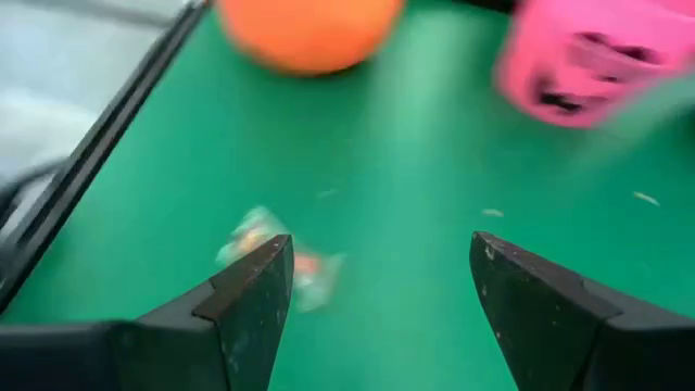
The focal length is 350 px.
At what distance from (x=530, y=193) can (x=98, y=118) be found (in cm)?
33.8

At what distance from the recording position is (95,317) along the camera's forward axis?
192 millimetres

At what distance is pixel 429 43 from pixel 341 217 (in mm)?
234

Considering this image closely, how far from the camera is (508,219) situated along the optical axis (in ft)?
0.865

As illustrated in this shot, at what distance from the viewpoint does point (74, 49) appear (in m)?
1.495

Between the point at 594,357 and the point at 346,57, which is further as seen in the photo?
the point at 346,57

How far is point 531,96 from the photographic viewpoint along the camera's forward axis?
314mm

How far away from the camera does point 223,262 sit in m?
0.218

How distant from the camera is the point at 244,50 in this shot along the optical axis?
32.8 cm

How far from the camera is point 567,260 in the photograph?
0.826ft

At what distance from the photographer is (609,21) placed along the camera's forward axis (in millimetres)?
238

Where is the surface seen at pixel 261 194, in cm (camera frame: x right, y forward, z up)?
(-5.9, 24.8, -0.1)

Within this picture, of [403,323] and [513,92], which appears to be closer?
[403,323]

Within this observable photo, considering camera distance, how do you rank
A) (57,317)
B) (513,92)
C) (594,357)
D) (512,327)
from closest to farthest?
1. (594,357)
2. (512,327)
3. (57,317)
4. (513,92)

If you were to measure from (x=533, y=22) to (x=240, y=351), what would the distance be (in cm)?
32.3

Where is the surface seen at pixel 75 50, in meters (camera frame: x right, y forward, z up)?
(-1.157, 1.492, 0.612)

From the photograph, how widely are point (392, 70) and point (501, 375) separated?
0.267m

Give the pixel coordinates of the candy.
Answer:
(308,264)
